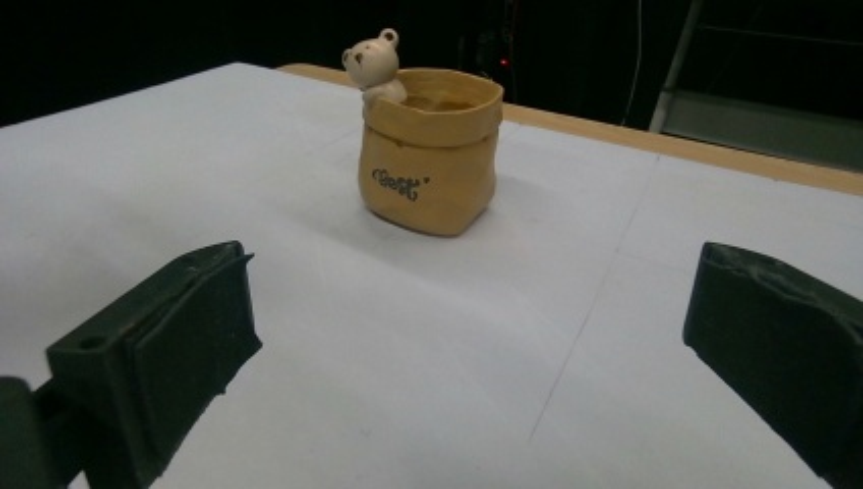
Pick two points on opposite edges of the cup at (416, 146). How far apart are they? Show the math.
Actual span ≈ 9.9 cm
Opposite edges: (408, 229), (424, 69)
Span in the image = √((424 − 408)² + (229 − 69)²) = 161 px
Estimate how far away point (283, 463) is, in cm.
15.4
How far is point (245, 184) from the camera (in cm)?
31.2
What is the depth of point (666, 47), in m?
1.416
